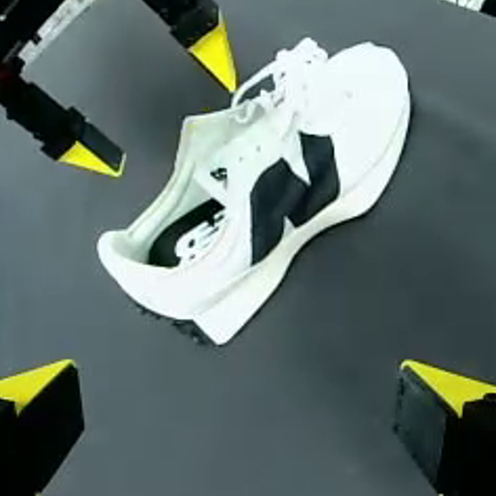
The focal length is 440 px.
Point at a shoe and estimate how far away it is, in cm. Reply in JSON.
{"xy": [301, 154], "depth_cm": 31.2}
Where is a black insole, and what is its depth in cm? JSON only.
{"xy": [162, 255], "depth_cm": 33.9}
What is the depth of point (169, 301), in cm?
30.0
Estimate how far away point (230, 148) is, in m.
0.294
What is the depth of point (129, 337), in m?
0.390
